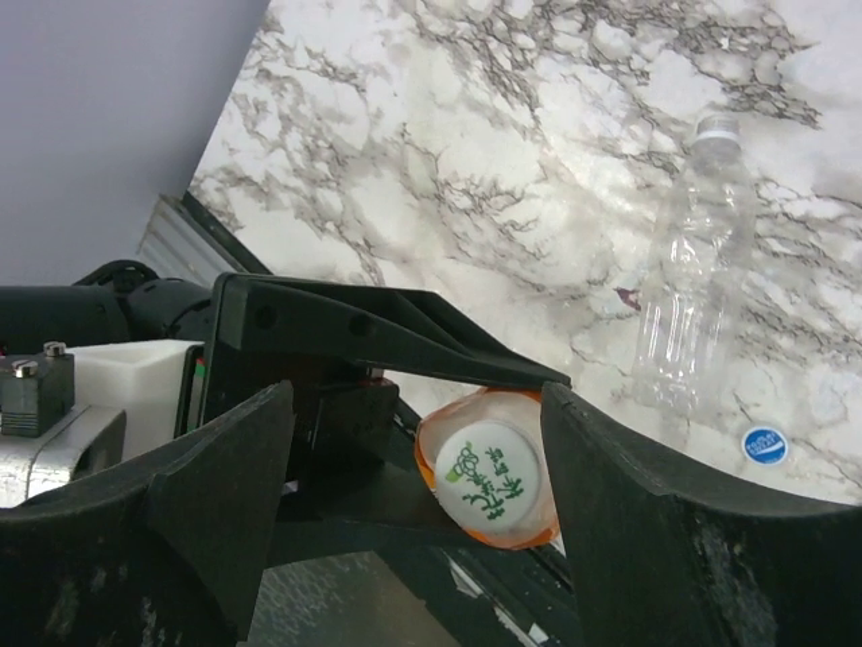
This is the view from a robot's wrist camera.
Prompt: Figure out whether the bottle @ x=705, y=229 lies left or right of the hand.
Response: Right.

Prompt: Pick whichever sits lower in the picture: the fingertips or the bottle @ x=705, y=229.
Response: The fingertips.

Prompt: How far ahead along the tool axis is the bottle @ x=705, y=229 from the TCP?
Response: Roughly 229 mm.

